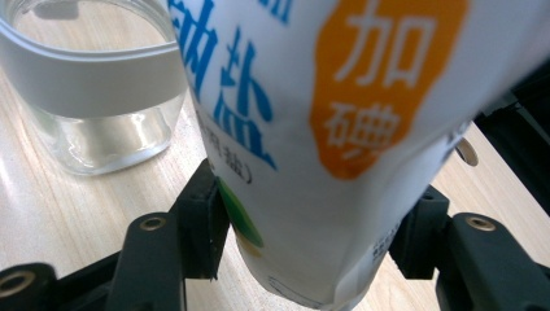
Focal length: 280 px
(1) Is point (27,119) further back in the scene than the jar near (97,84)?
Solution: Yes.
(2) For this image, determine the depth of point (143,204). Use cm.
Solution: 18 centimetres.
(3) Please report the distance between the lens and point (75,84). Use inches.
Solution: 4 inches.
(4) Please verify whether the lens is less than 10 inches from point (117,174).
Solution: Yes.
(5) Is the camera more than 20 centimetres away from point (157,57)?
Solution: No.
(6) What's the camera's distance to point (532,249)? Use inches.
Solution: 14 inches.
